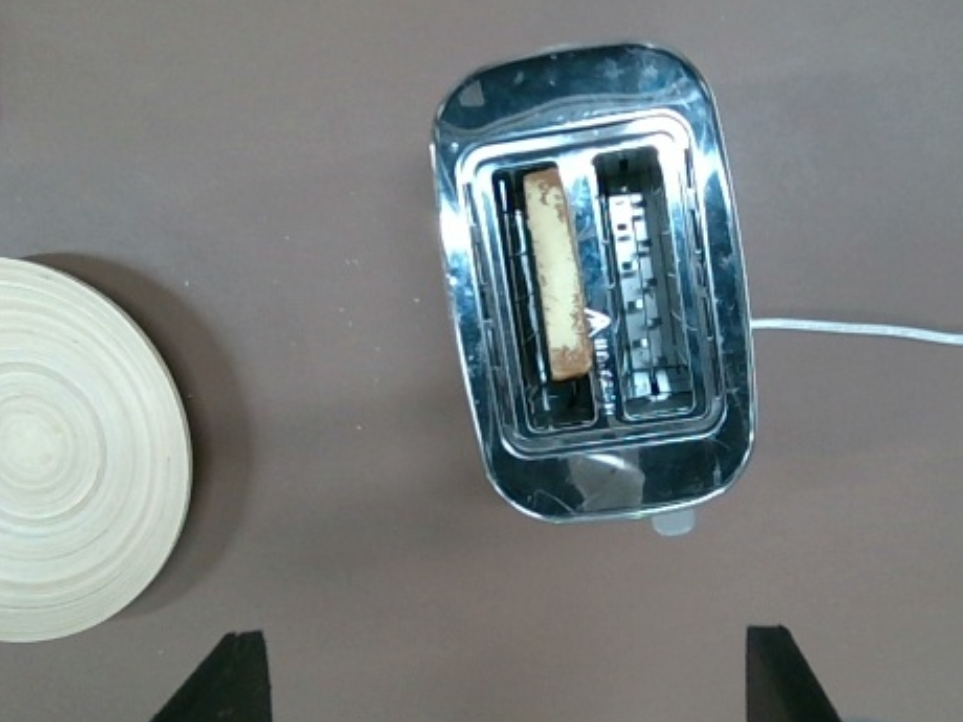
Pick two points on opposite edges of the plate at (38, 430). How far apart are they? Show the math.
Actual size ≈ 30.1 cm
Edge pixels: (38, 264), (38, 639)
Apparent size = 639 - 264 = 375 px
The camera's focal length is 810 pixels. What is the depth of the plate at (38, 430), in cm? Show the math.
Depth = focal length × actual size / apparent size = 810 × 30.1 / 375 = 65.0 cm
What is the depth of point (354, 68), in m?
0.593
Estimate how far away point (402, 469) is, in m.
0.629
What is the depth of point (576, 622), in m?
0.633
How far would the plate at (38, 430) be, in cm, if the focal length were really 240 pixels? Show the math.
Depth = focal length × actual size / apparent size = 240 × 30.1 / 375 = 19.3 cm
